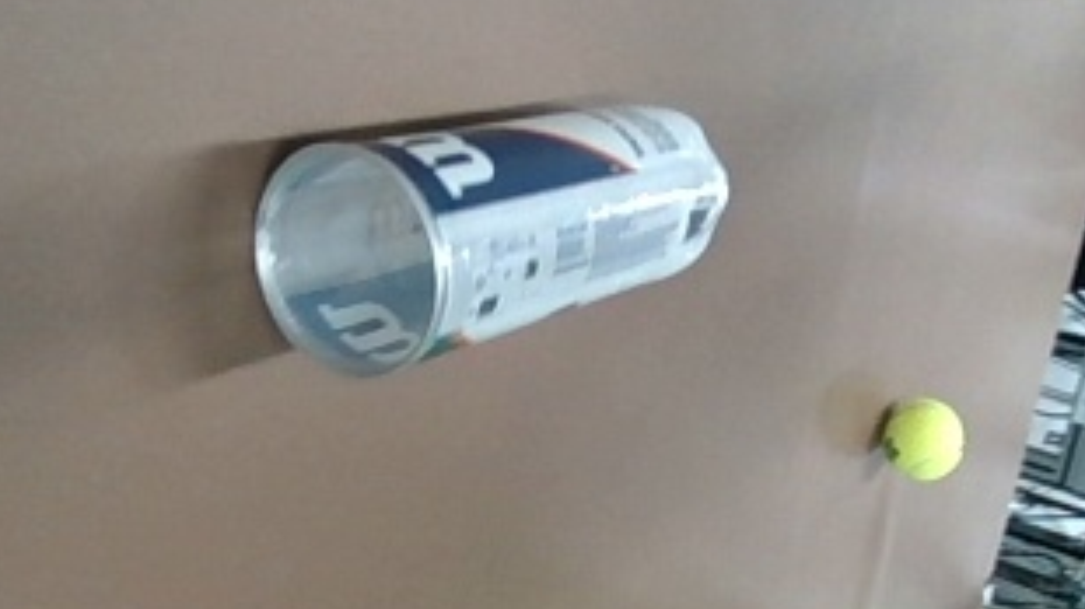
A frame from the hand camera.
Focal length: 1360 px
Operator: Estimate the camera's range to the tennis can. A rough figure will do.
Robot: 45 cm
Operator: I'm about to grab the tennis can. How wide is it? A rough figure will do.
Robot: 7 cm
